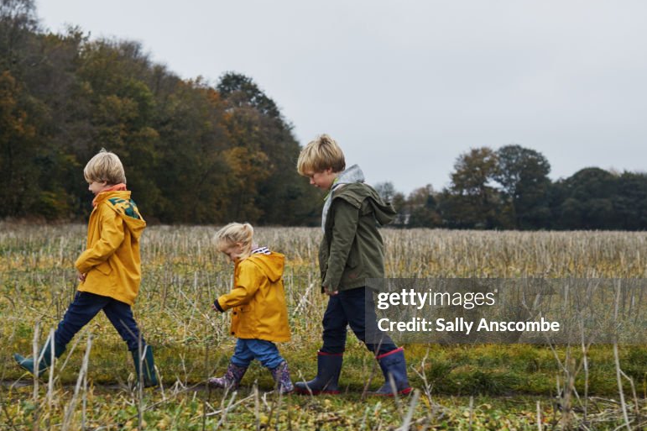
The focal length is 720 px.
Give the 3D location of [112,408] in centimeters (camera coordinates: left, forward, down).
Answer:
(141, 476, 130)

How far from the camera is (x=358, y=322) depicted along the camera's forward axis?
5.43m

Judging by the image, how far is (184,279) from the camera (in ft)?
33.1

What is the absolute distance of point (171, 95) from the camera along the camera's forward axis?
185 feet

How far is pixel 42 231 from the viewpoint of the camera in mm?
24924

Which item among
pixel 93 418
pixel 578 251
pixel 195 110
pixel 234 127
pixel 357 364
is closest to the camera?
pixel 93 418

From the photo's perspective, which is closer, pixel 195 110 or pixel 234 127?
pixel 195 110

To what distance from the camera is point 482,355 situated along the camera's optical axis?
7.04 m

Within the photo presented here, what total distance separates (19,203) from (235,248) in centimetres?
3886

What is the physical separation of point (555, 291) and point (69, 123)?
3978 cm

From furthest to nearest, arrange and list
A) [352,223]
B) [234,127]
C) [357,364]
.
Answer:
[234,127] > [357,364] > [352,223]

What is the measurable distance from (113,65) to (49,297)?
4456 cm

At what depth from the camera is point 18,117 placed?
128ft

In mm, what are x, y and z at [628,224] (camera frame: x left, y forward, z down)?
(-31204, 75857, 945)

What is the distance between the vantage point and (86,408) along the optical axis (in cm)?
446

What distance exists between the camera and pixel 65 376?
6.01m

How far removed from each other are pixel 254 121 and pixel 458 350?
212ft

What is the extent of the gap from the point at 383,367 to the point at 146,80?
54956 millimetres

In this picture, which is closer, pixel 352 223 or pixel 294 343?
pixel 352 223

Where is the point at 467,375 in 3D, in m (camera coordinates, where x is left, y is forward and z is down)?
(-1.22, 6.18, 1.36)

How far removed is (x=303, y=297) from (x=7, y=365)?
3.23 m

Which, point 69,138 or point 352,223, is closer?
point 352,223

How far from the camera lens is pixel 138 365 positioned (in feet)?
19.0
